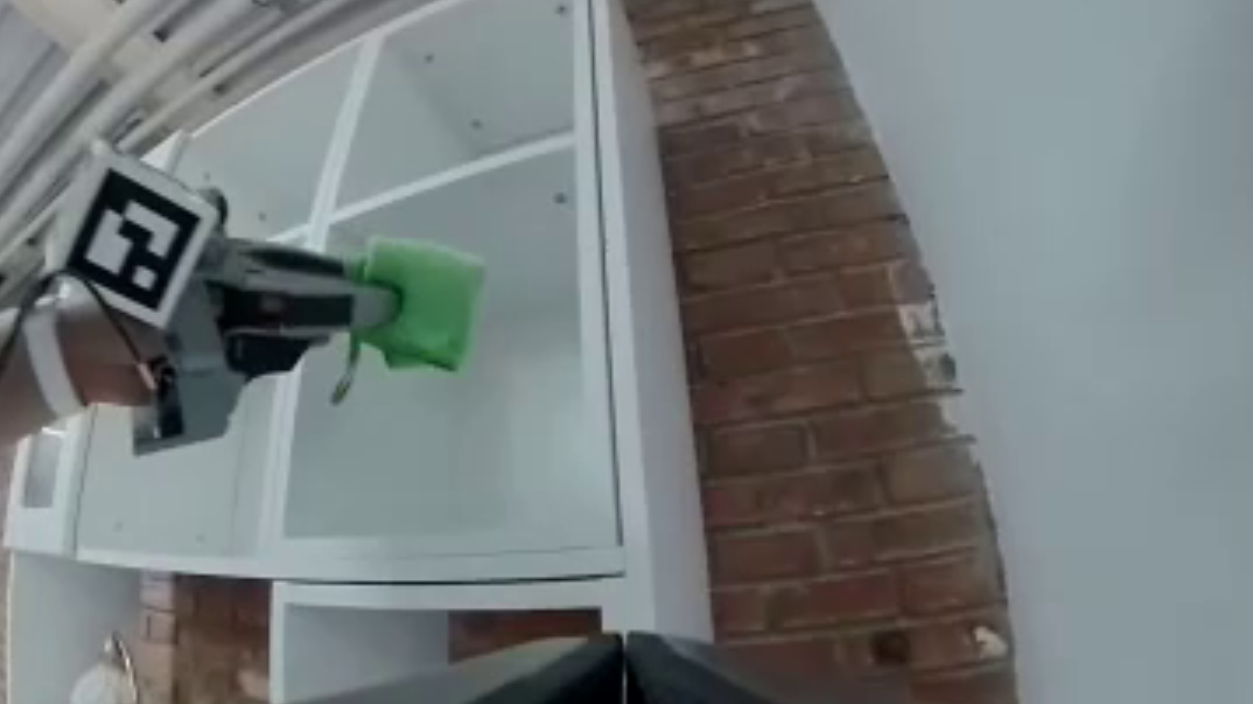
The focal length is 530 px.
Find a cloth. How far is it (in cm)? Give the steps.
Position in the image: (411, 309)
Endpoints: (416, 239), (416, 366)
Size in pixels = 366 - 239 = 127 px
Physical size ≈ 8.6 cm
Distance from the camera = focal length * physical size / size in pixels = 530 * 8.6 / 127 = 35.9 cm
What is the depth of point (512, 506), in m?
0.58
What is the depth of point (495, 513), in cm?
57.9
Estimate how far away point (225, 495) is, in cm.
69.5
